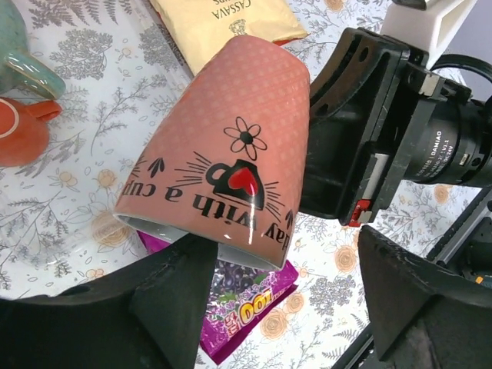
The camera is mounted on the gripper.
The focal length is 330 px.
Operator: In normalised coordinates running from -1 at the left edge to +1 at the right edge, is the teal mug seen at (x=0, y=65)'s horizontal coordinate positive or negative?
Robot: Negative
Operator: Where, left or right, would the teal mug seen at (x=0, y=65) be in a left-right mirrored copy of the picture?
Robot: Right
Operator: Turn the image a quarter turn counterclockwise. Which of the orange mug seen at (x=4, y=124) or the teal mug seen at (x=0, y=65) would then be further right?
Robot: The orange mug
